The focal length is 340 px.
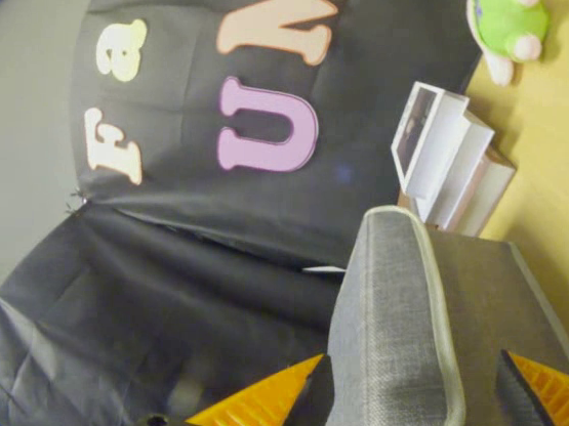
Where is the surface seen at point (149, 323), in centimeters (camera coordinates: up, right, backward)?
(-34.7, -43.7, -90.6)

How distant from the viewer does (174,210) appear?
1.246 meters

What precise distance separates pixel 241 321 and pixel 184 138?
0.658m

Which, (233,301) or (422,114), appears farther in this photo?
(233,301)

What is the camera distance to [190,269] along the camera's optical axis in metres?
1.095

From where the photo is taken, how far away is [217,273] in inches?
42.54

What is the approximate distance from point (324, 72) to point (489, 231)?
65.9cm

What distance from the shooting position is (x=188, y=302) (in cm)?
97.4

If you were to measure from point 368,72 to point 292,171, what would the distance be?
15.86 inches

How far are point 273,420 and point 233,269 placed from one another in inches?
40.20

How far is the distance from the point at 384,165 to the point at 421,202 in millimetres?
502

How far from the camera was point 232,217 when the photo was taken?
1195 millimetres

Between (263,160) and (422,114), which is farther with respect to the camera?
(263,160)

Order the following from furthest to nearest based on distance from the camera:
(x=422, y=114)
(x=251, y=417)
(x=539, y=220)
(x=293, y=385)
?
(x=422, y=114)
(x=539, y=220)
(x=293, y=385)
(x=251, y=417)

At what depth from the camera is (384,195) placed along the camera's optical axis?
3.241 ft

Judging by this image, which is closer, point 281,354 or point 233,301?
point 281,354

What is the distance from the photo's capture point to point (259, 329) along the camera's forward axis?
90.4 centimetres

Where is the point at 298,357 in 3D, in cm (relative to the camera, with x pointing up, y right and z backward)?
(-43.5, 1.0, -82.7)

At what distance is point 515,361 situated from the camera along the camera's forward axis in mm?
103

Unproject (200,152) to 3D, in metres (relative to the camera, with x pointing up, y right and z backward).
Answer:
(0.221, -0.287, -1.069)

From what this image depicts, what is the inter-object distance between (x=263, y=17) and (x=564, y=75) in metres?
0.756

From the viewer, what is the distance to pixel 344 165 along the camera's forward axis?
0.969m

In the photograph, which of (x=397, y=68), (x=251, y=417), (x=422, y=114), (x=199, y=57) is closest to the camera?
(x=251, y=417)
